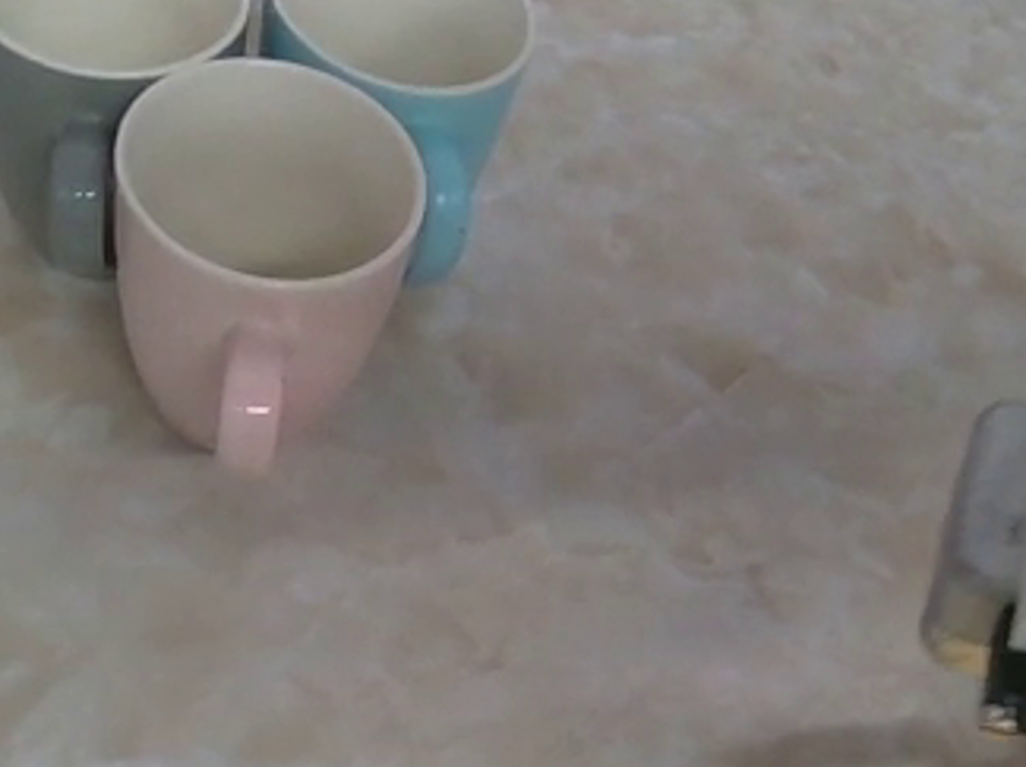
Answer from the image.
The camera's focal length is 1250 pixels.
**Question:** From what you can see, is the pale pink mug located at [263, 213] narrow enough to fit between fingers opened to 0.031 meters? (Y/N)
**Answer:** N

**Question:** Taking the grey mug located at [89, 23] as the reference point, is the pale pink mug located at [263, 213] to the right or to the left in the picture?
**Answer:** right

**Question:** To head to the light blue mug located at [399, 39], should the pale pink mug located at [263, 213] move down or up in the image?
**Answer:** up

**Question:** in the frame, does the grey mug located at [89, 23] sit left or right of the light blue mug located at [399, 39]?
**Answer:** left

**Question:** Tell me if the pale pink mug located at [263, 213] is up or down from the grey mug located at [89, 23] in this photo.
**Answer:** down

